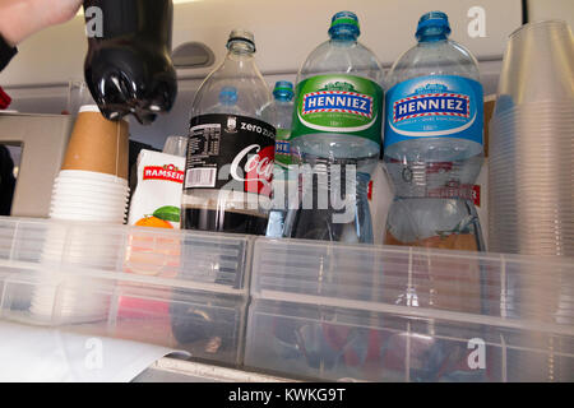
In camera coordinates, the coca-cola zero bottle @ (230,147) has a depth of 44.2 cm.
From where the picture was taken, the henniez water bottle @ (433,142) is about 50.0 cm away.
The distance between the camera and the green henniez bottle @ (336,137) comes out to 49.7 cm.
